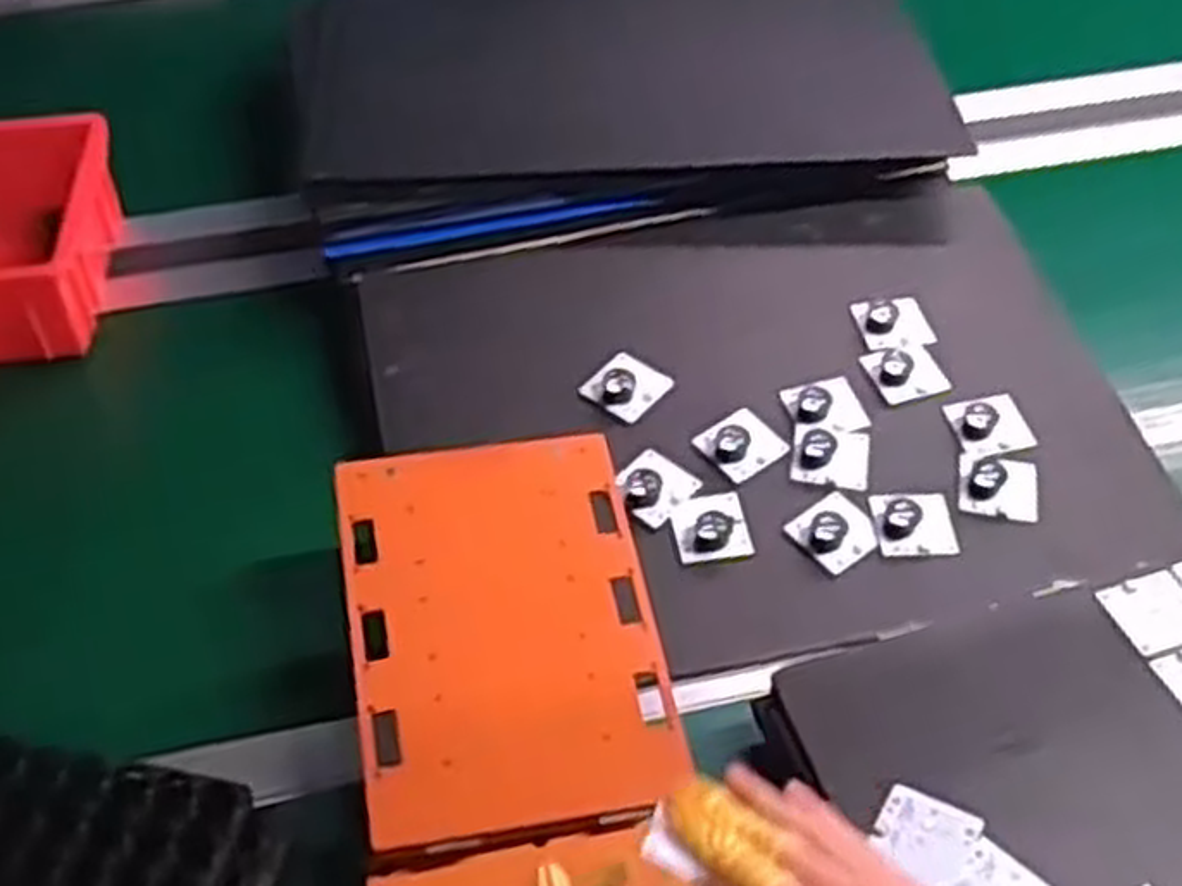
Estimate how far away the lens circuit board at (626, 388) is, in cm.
86.4
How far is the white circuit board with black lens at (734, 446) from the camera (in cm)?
83.6
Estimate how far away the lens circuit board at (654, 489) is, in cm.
81.1
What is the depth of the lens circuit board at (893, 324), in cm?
90.2
